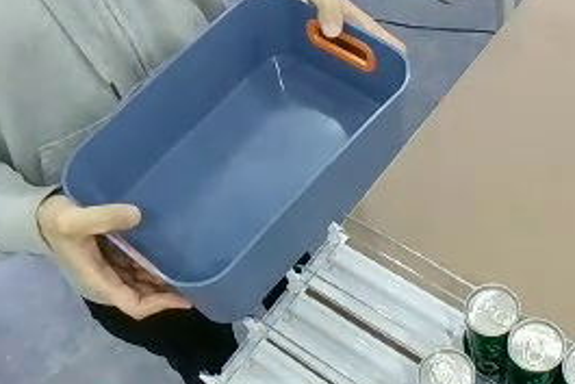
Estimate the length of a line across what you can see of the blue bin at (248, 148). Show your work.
Actual size ≈ 28.8 cm
Edges: (140, 258), (355, 29)
Apparent size = √((355 − 140)² + (258 − 29)²) = 314 px
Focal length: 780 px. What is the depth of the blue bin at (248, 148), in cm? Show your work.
Distance from the camera = focal length × actual size / apparent size = 780 × 28.8 / 314 = 71.5 cm
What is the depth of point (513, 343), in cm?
68.0
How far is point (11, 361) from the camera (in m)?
1.94
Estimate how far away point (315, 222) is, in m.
0.67
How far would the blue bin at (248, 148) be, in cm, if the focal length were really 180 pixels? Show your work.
Distance from the camera = focal length × actual size / apparent size = 180 × 28.8 / 314 = 16.5 cm
